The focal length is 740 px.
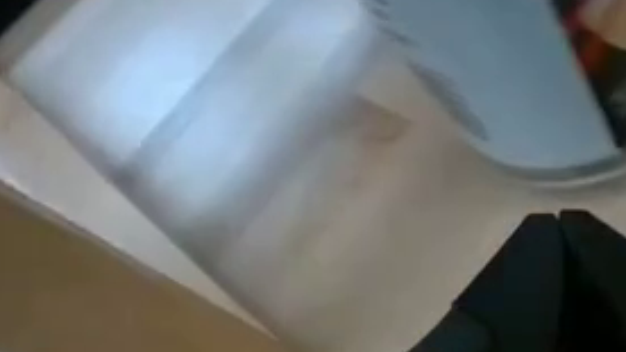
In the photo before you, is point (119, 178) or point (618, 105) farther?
point (119, 178)

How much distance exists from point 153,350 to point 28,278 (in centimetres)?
2.8

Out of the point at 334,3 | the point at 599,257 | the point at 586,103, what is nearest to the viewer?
the point at 599,257

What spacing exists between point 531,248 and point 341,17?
0.511 feet

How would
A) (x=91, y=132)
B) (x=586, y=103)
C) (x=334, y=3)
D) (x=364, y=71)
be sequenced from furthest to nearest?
(x=91, y=132), (x=334, y=3), (x=364, y=71), (x=586, y=103)

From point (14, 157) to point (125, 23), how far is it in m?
0.07

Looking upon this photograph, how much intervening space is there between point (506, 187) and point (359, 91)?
6.0cm

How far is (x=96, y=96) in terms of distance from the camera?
0.28 metres

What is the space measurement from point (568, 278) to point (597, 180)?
65mm

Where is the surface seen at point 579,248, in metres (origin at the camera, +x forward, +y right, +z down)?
(0.086, 0.032, 0.009)

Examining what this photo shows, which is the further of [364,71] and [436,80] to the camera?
[364,71]

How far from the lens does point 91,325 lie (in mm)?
125

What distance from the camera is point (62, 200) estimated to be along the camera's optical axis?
244 mm

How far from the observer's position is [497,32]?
11.2 cm

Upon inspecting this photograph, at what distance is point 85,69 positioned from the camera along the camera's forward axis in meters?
0.30

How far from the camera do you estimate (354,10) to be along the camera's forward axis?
0.23 m

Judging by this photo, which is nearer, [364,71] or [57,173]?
[364,71]

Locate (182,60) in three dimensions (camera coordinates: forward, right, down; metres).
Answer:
(0.265, -0.043, -0.040)

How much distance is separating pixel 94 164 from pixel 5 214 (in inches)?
5.94

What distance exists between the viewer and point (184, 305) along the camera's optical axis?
0.446ft

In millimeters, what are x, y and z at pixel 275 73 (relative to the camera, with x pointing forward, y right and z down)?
(232, -11, -32)

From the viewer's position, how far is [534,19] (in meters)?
0.11

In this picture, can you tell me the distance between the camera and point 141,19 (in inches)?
11.69
